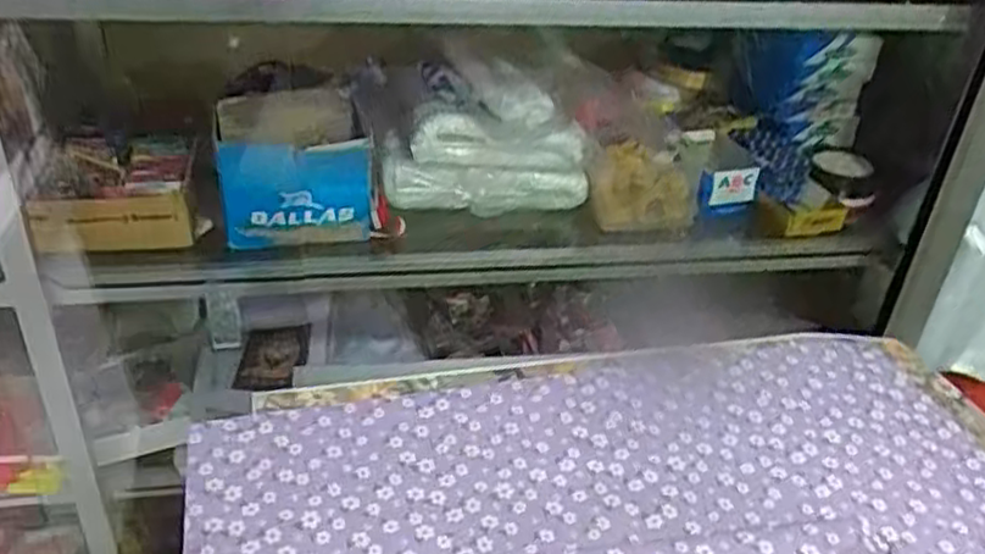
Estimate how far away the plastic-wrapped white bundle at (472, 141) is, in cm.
71.3
